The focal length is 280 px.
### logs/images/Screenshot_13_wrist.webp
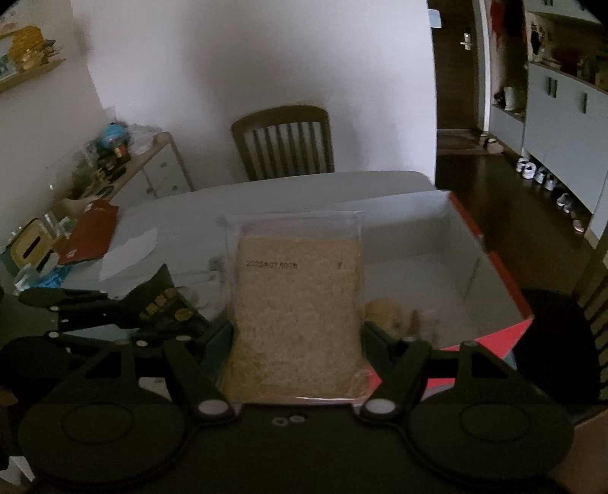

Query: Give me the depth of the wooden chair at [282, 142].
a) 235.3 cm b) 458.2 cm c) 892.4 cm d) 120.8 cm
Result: d)
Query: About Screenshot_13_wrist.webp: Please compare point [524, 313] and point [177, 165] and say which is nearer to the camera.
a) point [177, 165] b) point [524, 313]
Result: b)
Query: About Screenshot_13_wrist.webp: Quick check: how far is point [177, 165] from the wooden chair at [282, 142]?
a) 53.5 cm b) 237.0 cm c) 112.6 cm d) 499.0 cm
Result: a)
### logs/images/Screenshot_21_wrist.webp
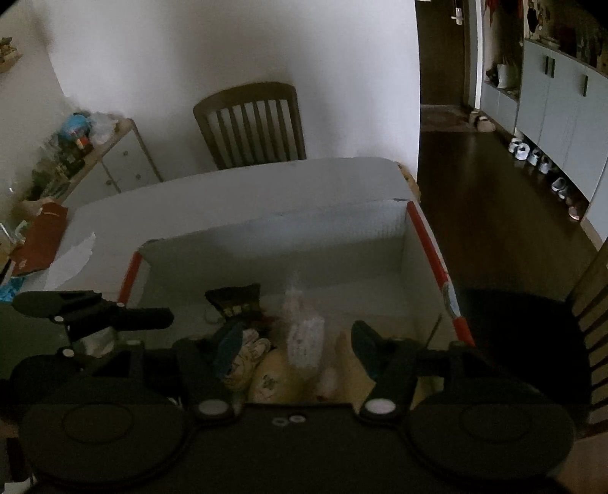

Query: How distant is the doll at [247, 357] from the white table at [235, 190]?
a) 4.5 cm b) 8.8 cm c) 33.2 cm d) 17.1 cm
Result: c)
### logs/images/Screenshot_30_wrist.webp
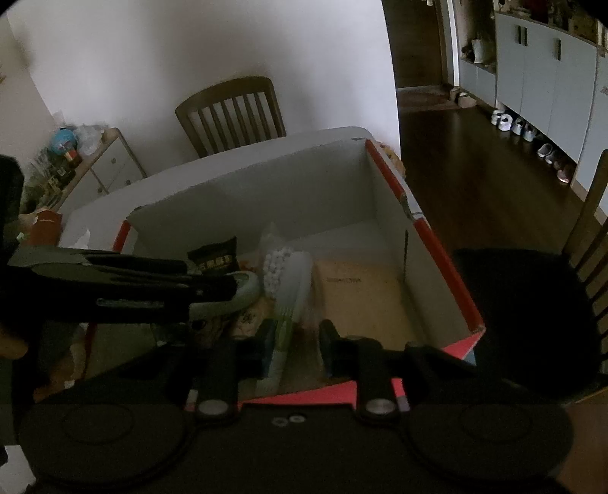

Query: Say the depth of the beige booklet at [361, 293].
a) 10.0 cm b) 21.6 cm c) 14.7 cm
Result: b)
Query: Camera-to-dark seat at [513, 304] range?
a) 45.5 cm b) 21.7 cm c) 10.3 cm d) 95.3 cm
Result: a)
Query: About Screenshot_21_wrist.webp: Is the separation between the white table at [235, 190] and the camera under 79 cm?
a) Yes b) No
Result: a)
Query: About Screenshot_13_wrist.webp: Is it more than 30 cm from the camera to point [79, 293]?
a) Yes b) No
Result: b)
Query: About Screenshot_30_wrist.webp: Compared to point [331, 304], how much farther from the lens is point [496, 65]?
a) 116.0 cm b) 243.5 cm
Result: a)
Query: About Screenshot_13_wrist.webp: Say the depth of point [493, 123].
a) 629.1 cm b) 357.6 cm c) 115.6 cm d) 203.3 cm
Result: d)
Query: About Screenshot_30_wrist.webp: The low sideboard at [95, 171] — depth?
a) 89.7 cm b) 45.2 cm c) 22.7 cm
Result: a)
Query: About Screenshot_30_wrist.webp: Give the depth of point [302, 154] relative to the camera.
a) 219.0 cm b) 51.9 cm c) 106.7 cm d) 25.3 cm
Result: d)
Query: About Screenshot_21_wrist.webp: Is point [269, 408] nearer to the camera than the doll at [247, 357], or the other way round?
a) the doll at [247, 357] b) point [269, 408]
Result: b)
